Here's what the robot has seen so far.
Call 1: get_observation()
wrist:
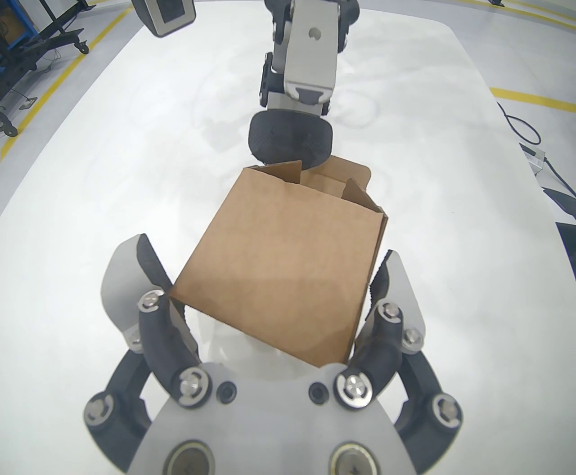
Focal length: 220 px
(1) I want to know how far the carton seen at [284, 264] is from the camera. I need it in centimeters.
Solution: It's 9.7 cm away.
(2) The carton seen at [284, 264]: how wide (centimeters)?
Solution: Roughly 8.0 cm.
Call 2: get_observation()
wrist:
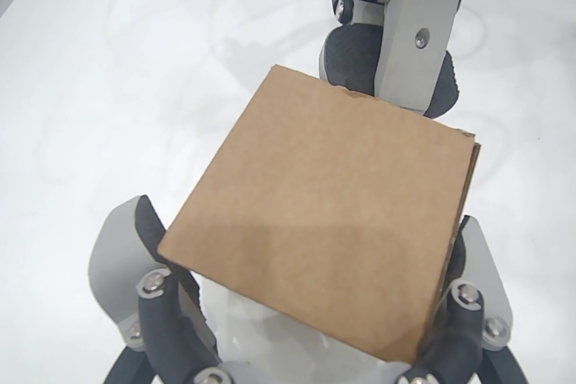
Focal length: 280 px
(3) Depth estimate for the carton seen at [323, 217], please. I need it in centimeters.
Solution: Around 8.5 cm.
